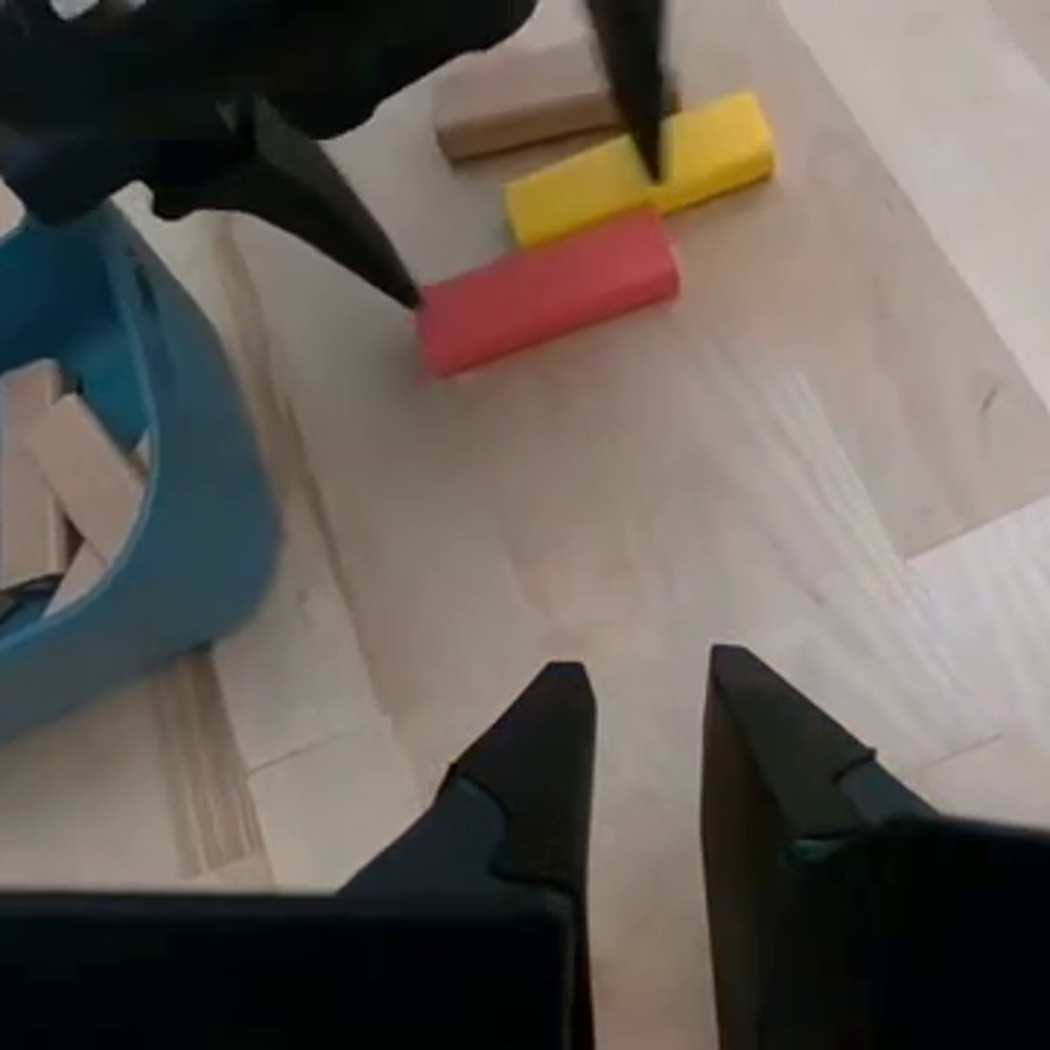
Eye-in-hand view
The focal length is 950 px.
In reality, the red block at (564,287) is 25 millimetres wide.
